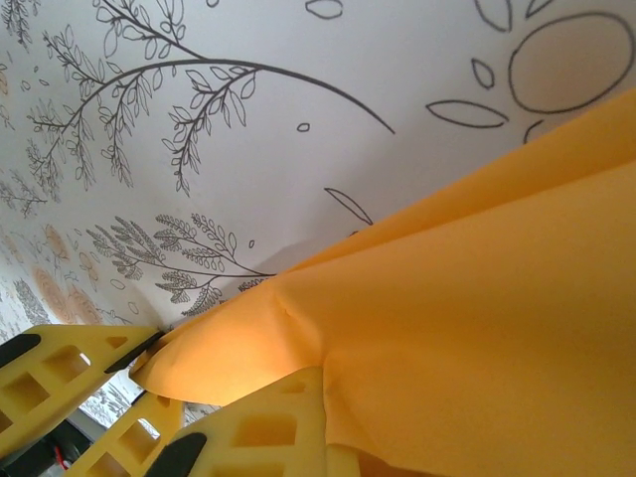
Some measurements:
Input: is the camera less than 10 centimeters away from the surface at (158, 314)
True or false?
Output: false
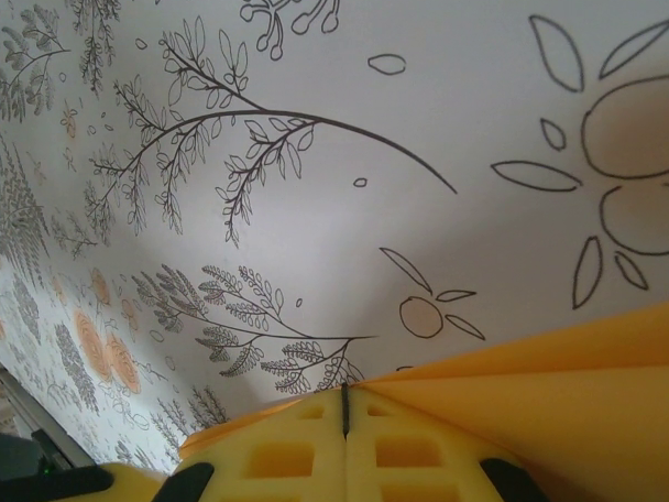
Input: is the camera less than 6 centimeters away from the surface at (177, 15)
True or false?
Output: false
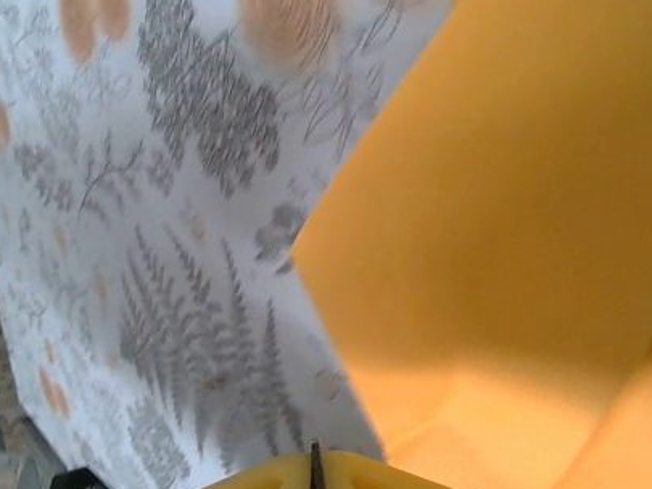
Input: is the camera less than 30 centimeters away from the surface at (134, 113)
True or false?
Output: true
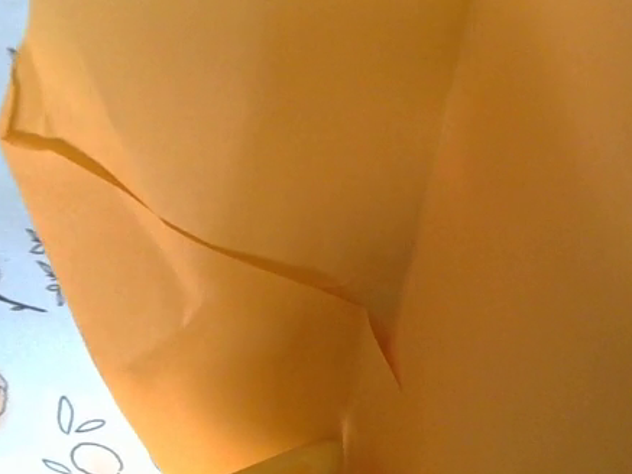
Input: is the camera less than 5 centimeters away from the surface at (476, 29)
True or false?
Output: false
